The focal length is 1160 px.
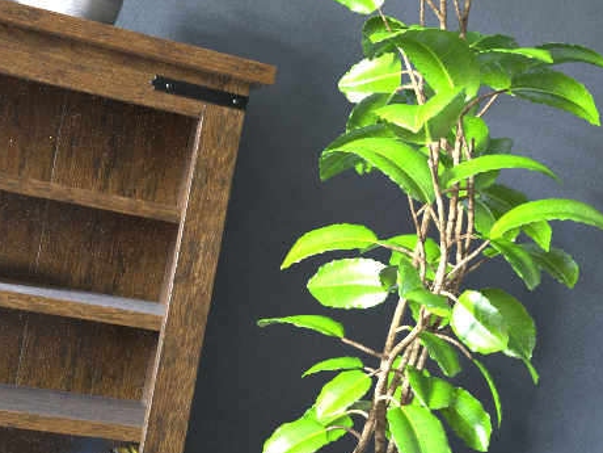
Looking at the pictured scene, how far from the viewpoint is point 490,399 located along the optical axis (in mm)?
3166

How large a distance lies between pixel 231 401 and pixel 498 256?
0.83 metres

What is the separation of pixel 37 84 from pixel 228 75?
1.76ft

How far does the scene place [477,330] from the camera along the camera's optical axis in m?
2.09

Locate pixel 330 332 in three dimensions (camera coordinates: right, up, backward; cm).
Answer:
(5, -19, -208)

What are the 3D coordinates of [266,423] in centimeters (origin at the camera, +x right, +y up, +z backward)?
(-9, -51, -298)

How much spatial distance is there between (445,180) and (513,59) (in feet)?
1.48

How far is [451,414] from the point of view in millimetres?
2288

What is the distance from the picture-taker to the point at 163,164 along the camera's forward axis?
2.83 m

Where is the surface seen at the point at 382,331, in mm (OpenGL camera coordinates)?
(214, -278, -3060)

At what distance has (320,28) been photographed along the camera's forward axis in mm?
2975

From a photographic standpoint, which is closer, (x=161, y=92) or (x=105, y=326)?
(x=161, y=92)

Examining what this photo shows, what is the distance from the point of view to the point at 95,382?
2.80 meters

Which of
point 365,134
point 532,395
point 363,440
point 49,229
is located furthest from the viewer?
point 532,395

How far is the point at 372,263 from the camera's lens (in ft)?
8.16

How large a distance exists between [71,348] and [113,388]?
5.5 inches

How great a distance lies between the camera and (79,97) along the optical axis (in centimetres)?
276

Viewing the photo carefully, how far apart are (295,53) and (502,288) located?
0.85 metres

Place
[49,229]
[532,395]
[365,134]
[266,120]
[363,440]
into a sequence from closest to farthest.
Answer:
[363,440] < [365,134] < [49,229] < [266,120] < [532,395]

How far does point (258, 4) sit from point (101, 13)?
21.8 inches

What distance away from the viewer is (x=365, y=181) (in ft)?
9.94

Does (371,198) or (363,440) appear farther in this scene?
(371,198)

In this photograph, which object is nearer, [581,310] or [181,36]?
[181,36]
